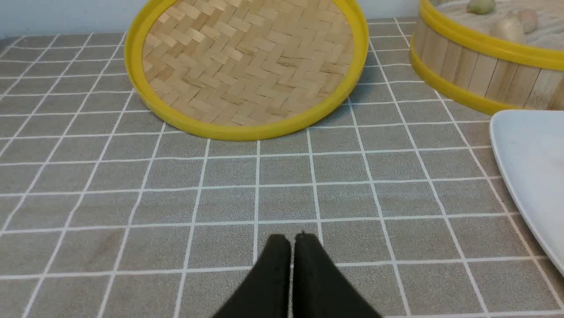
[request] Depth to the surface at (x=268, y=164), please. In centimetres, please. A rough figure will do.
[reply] 35 centimetres
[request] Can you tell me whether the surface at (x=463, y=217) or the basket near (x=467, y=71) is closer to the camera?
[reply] The surface at (x=463, y=217)
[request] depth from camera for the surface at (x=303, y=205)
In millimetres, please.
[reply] 315 millimetres
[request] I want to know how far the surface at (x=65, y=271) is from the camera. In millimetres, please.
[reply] 275 millimetres
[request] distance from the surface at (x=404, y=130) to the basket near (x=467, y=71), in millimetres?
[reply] 87 millimetres
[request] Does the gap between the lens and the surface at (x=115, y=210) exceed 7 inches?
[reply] Yep
